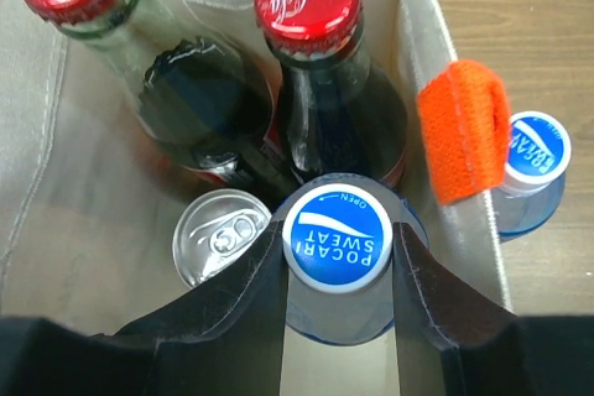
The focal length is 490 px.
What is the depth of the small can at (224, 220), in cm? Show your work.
Real size ≈ 5.1 cm
Opposite edges: (177, 268), (251, 194)
Size in the image = √((251 - 177)² + (268 - 194)²) = 105 px
Depth = focal length × real size / size in the image = 490 × 5.1 / 105 = 23.8 cm
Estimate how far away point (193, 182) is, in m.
0.30
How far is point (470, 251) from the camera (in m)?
0.14
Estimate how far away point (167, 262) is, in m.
0.29
